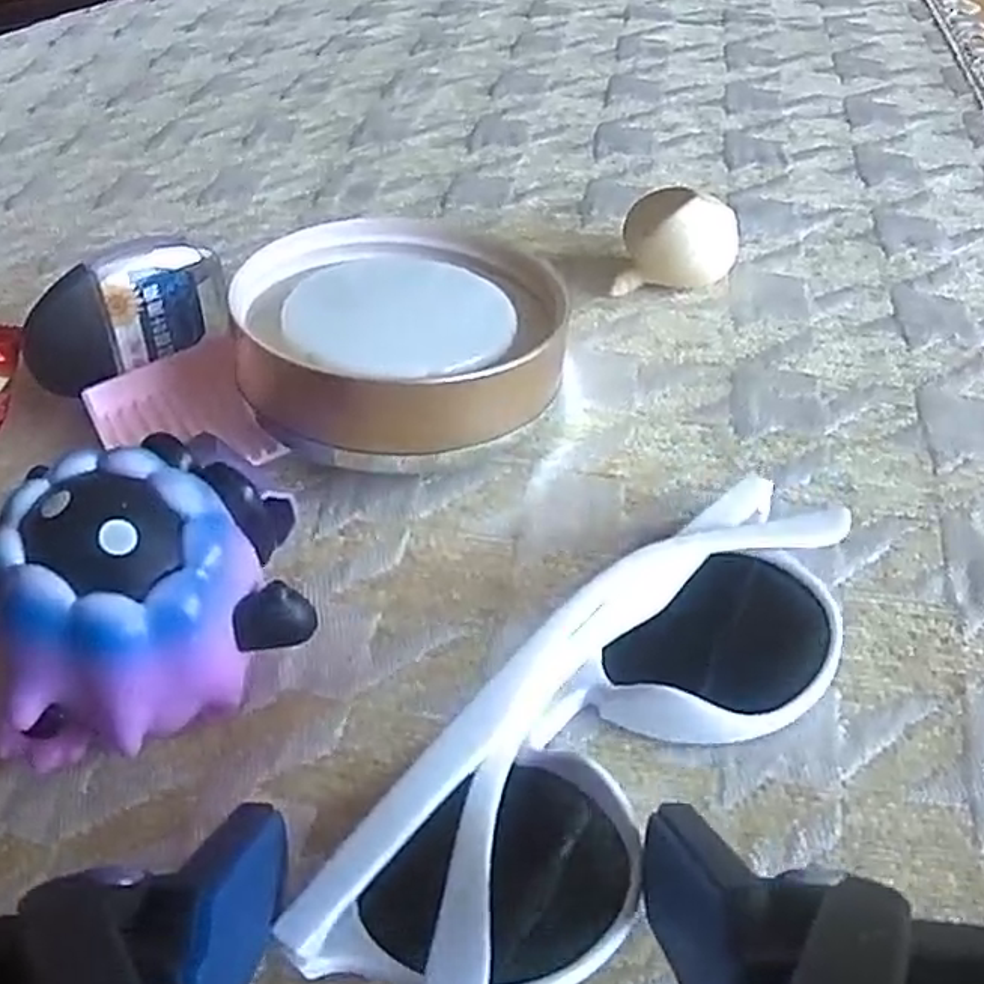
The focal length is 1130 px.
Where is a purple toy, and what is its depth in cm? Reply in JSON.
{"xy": [130, 608], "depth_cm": 16.9}
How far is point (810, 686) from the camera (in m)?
0.19
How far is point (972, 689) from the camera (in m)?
0.19
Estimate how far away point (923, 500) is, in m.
0.22
